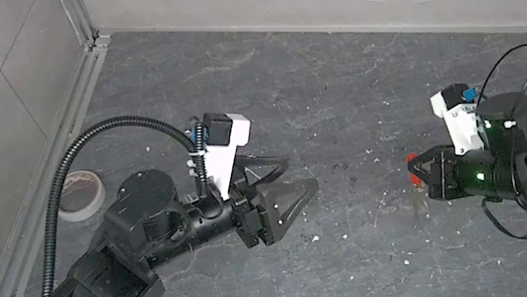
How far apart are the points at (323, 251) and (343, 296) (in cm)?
8.2
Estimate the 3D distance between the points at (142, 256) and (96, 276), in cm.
5.3
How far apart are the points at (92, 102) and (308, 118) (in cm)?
46.3
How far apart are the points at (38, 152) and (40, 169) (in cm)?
4.1
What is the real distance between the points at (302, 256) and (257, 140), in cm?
25.3
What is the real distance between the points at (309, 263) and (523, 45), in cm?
71.1
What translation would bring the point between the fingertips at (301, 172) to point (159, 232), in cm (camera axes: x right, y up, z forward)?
-13.9, -3.6, -12.7
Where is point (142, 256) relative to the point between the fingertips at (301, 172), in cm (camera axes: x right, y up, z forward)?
-15.4, -5.8, -13.3
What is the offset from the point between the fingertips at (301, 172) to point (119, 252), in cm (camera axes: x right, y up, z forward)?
-18.7, -6.3, -10.6
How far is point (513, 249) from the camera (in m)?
0.900
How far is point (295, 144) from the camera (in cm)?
102.9
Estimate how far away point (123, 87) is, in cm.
112.7
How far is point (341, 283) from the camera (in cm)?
86.5
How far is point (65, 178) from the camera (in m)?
0.489
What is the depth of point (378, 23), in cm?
124.9
